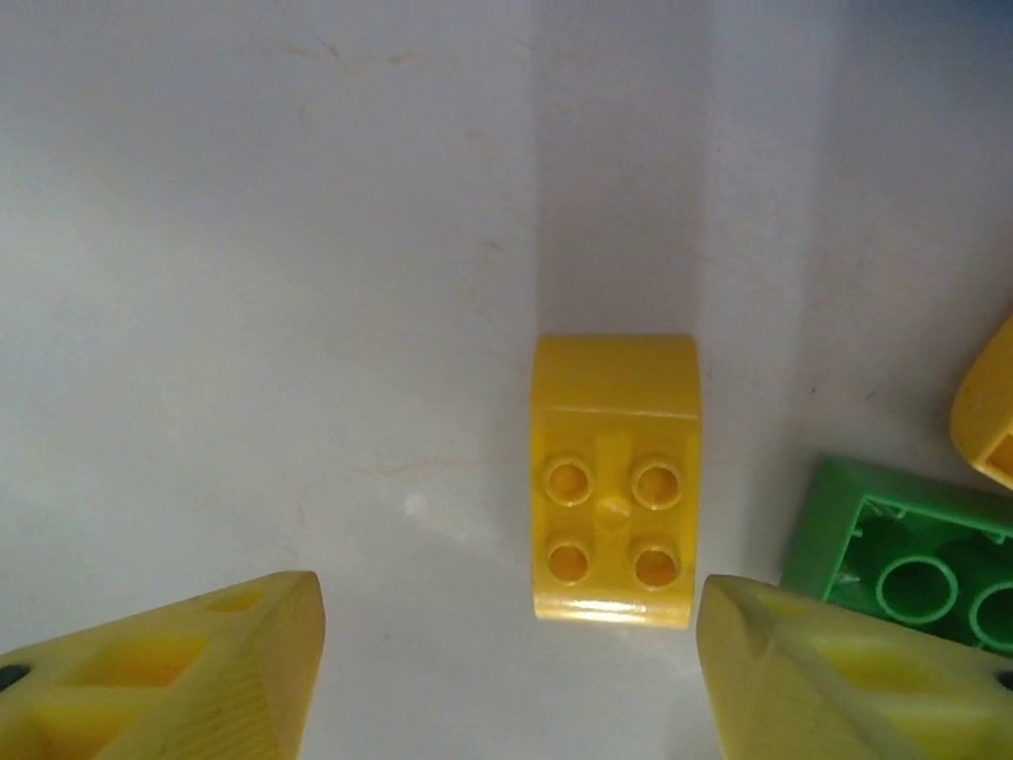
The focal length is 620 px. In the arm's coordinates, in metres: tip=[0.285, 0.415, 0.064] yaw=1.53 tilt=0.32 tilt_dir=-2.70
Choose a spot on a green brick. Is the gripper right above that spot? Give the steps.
Green brick: at (909, 550)
Spot straight below the gripper: (533, 526)
Offset right in the picture ≈ 0.067 m
Offset up in the picture ≈ 0.001 m
Picture right, in the arm's axes = (cos(yaw), sin(yaw)) = (cos(1.53), sin(1.53)) = (0.041, 0.999)
Picture up, in the arm's axes = (-sin(yaw), cos(yaw)) = (-0.999, 0.041)
Move = offset right × picture right + offset up × picture up = 0.067 × (0.041, 0.999) + 0.001 × (-0.999, 0.041) = (0.002, 0.067) m
Target = tip + move = (0.285, 0.415) + (0.002, 0.067) = (0.287, 0.482) m
Length of the move = √(0.002² + 0.067²) = 0.067 m
Lined up (within 0.02 m)? 0.067 ≥ 0.02, so no
